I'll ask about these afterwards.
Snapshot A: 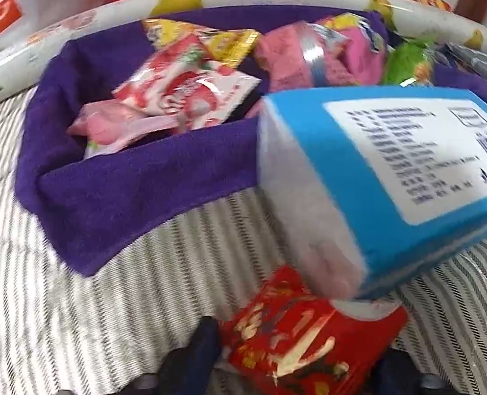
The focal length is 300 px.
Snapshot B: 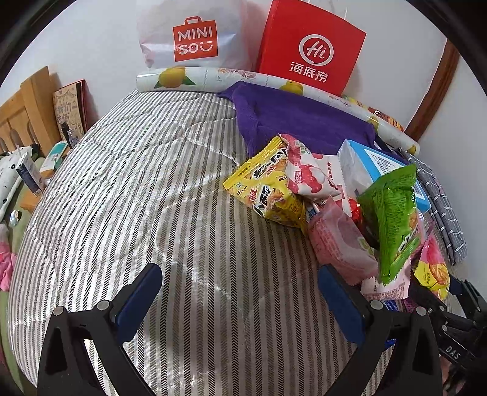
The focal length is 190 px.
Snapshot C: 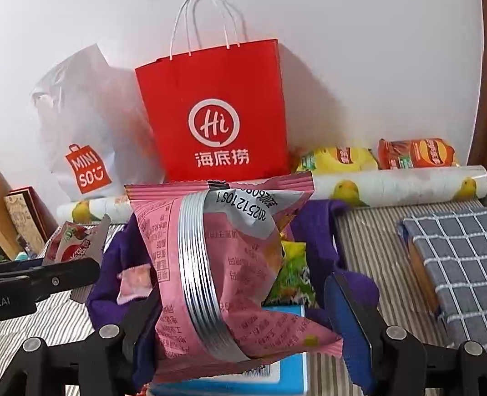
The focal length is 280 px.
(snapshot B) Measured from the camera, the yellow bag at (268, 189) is 130 mm away.
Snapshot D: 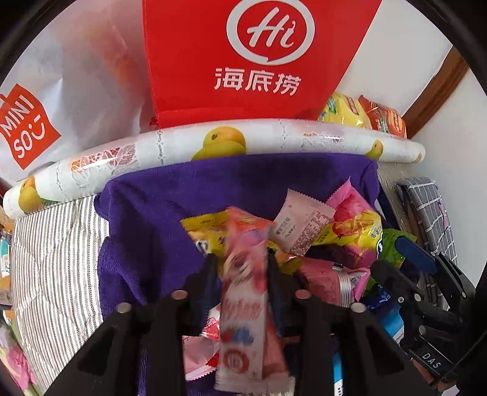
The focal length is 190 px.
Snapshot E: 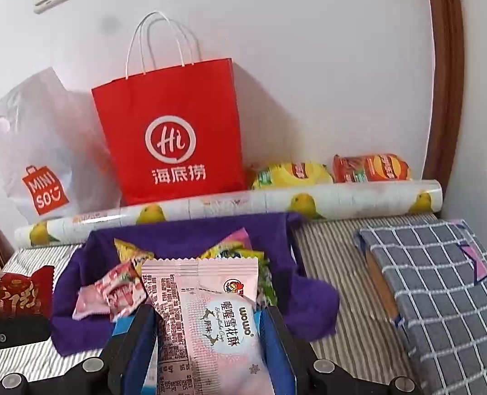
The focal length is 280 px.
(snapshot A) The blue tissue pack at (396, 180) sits 96 mm from the camera.
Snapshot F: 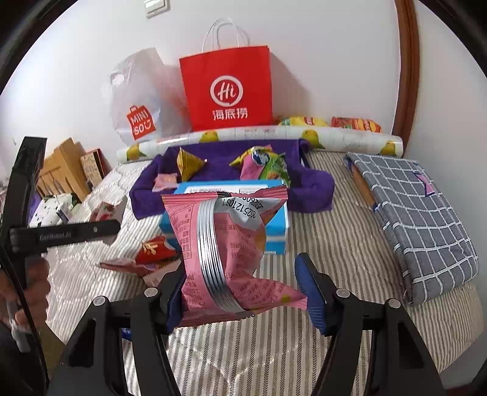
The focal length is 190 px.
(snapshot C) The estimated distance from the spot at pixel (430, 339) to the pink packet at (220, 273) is 300 mm.
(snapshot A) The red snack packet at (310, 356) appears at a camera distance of 84 mm.
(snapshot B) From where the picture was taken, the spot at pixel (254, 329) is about 111 mm away.
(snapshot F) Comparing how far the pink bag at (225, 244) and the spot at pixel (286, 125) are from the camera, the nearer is the pink bag at (225, 244).
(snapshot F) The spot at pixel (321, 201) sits 275 mm from the camera.
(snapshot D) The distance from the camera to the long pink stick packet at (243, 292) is 90 mm.
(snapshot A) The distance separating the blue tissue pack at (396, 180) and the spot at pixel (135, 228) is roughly 121 mm.
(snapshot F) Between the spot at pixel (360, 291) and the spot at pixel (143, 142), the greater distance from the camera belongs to the spot at pixel (143, 142).
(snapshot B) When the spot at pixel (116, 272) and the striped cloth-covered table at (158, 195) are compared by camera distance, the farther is the striped cloth-covered table at (158, 195).
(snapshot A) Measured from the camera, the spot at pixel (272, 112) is 121 mm away.
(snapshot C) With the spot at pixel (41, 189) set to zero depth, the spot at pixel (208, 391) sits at -516 mm.
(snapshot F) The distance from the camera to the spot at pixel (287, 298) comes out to 89 mm.
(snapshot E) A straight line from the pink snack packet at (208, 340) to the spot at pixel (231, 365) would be 15 mm long.
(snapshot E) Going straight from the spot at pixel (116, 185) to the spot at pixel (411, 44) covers 693 mm.
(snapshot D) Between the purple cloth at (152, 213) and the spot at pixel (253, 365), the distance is 152 mm.
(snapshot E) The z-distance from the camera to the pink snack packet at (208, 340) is 102 mm.
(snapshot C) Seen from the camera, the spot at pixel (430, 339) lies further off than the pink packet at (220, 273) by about 152 mm.
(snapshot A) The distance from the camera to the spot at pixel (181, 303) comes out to 127 mm.
